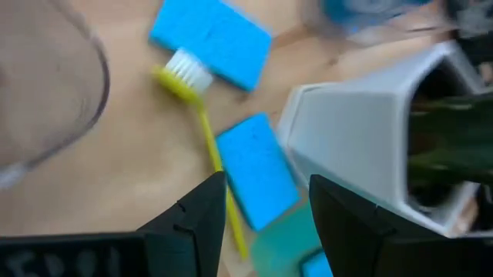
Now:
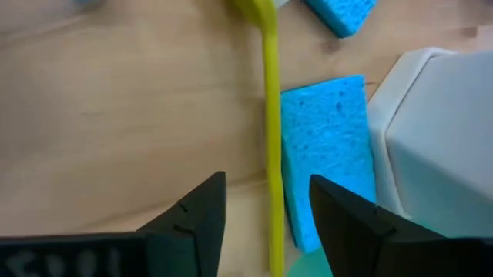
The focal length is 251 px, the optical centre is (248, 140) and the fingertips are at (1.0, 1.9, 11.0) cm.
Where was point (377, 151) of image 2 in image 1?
[286, 157]
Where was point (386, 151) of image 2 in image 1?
[291, 155]
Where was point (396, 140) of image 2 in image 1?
[296, 148]
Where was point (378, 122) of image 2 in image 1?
[282, 138]
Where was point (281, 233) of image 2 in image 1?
[238, 222]
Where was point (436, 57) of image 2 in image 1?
[309, 91]
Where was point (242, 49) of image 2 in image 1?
[186, 121]
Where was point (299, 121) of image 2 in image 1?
[231, 151]
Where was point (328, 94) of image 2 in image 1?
[246, 130]
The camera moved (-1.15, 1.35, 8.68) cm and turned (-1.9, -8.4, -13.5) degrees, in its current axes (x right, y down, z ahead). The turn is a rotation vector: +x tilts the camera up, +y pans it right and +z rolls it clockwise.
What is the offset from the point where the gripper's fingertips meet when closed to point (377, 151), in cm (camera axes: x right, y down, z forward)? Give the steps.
Match in image 1: (286, 157)
Lens distortion: small
Corrected for the turn = (286, 157) rotated by (1.9, 8.4, 13.5) degrees = (320, 162)
Parallax in x = 320 − 377 = -57 px
Pixels from centre = 320 − 248 = 72 px
Depth = (focal length × move right − pixels from centre × move ahead) ÷ parallax = (251 × (-1.15) − 72 × 8.68) ÷ (-57) = (-288.65 − 624.96) ÷ (-57) = -913.61 ÷ (-57) = 16.0 cm
Right of the camera = (x − centre x) × depth ÷ focal length = (377 − 248) × 16.0 ÷ 251 = 8.2 cm
Down from the camera = (y − centre y) × depth ÷ focal length = (151 − 140) × 16.0 ÷ 251 = 0.7 cm
Offset = (right, down, depth) − fingertips = (8.2, 0.7, 16.0) − (1.0, 1.9, 11.0) = (7.2, -1.2, 5.0) cm
Is that point where the fingertips would close? no
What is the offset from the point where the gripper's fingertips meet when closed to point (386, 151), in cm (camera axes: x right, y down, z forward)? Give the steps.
Match in image 1: (291, 155)
Lens distortion: small
Corrected for the turn = (291, 155) rotated by (1.9, 8.4, 13.5) degrees = (326, 161)
Parallax in x = 326 − 386 = -60 px
Pixels from centre = 326 − 248 = 78 px
Depth = (focal length × move right − pixels from centre × move ahead) ÷ parallax = (251 × (-1.15) − 78 × 8.68) ÷ (-60) = (-288.65 − 677.04) ÷ (-60) = -965.69 ÷ (-60) = 16.1 cm
Right of the camera = (x − centre x) × depth ÷ focal length = (386 − 248) × 16.1 ÷ 251 = 8.9 cm
Down from the camera = (y − centre y) × depth ÷ focal length = (151 − 140) × 16.1 ÷ 251 = 0.7 cm
Offset = (right, down, depth) − fingertips = (8.9, 0.7, 16.1) − (1.0, 1.9, 11.0) = (7.9, -1.2, 5.1) cm
Is that point where the fingertips would close? no
